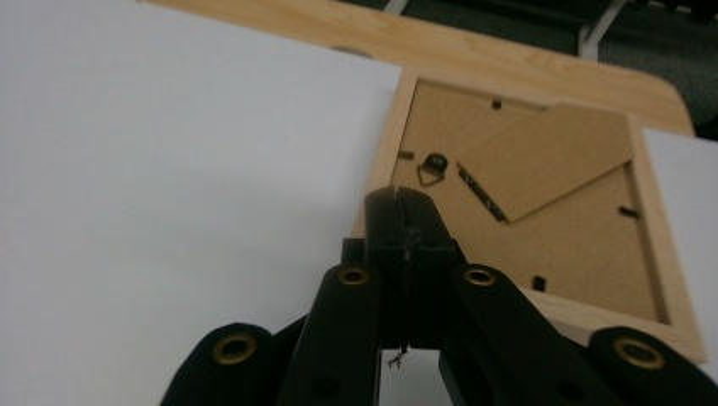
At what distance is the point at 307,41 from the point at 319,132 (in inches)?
4.74

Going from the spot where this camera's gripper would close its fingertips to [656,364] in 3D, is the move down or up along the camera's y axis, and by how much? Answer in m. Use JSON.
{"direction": "down", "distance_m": 0.017}

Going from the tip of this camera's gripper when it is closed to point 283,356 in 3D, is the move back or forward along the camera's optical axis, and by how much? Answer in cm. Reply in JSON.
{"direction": "back", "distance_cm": 5.1}

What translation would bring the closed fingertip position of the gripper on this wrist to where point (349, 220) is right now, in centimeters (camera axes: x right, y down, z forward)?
(-1.3, 0.2, 6.0)

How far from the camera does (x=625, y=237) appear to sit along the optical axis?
142 millimetres

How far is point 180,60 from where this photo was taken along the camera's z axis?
0.756 ft

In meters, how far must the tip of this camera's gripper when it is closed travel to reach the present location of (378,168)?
0.044

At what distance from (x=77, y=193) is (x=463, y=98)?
0.615ft

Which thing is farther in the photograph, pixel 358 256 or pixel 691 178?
pixel 691 178

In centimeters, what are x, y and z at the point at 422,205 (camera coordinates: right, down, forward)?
(1.6, 0.1, 9.5)

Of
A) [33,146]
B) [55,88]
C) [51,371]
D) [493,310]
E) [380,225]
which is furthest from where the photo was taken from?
[55,88]

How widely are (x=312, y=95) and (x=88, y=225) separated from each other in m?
0.132

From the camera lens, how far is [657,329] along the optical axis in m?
0.119

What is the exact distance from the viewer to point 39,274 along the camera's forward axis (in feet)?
0.482

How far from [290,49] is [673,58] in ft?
6.394

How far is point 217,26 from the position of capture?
25.5 cm

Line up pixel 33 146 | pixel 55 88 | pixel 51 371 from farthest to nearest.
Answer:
pixel 55 88 → pixel 33 146 → pixel 51 371

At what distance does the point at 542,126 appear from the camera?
163 mm

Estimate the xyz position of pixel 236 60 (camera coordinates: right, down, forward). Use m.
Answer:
(-0.078, -0.091, 0.235)

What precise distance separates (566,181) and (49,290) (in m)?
0.210

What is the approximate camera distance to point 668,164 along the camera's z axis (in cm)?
20.8

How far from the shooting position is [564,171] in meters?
0.151

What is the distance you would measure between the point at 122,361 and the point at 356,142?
141 mm

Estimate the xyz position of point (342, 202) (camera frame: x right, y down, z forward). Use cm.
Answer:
(-0.7, 0.0, 17.8)

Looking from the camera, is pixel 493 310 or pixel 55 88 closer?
pixel 493 310

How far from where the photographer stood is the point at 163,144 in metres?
0.190

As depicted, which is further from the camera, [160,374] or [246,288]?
[246,288]
